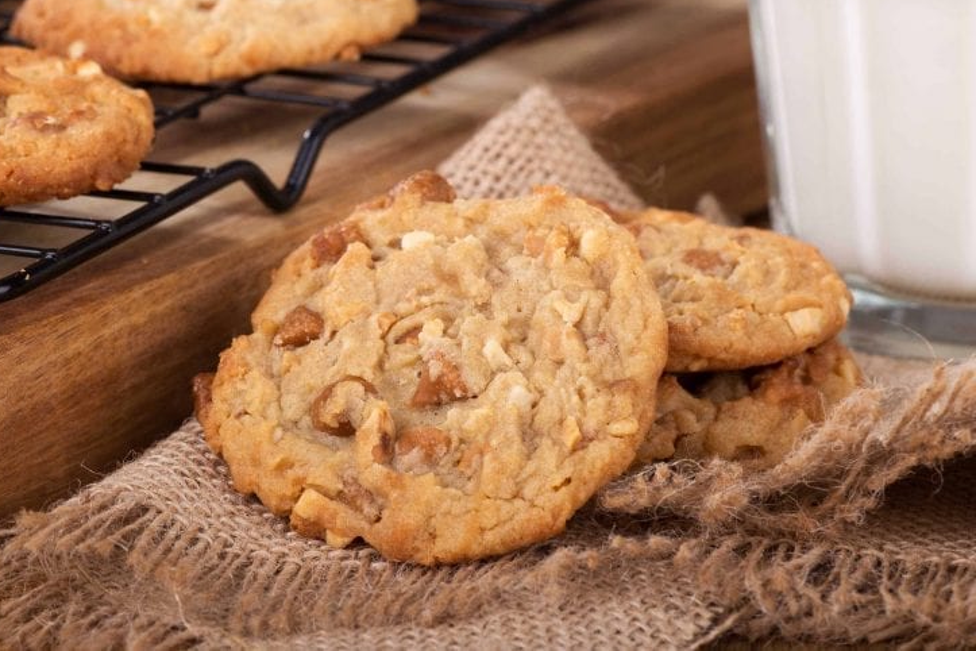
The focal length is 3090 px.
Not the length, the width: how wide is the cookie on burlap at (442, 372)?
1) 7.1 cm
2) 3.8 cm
1

